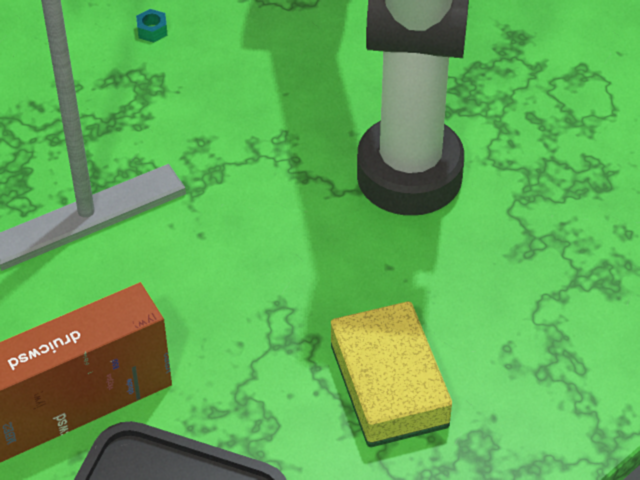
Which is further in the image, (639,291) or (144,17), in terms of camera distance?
(144,17)

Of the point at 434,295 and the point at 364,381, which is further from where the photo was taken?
the point at 434,295

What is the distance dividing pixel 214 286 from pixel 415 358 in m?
0.179

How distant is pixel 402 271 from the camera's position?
1323 millimetres

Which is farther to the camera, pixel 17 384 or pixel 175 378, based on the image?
pixel 175 378

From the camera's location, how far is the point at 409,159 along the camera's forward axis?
1329mm

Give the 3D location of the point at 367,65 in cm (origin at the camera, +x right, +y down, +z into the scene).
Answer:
(4.1, -15.0, 146.8)

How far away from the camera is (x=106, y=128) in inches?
55.96

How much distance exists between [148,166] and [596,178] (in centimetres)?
36.5

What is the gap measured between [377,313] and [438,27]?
21.4cm

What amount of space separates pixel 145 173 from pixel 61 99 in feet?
0.484

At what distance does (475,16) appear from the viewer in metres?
1.507

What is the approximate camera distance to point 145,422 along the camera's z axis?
1.235 m

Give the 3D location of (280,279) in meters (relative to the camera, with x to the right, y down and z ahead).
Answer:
(-0.031, 0.031, 1.318)

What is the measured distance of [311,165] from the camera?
4.574 feet

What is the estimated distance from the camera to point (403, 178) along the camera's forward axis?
1338mm

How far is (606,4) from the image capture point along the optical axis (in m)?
1.516

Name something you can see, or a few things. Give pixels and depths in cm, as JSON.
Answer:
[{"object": "sponge", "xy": [390, 374], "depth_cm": 122.1}]
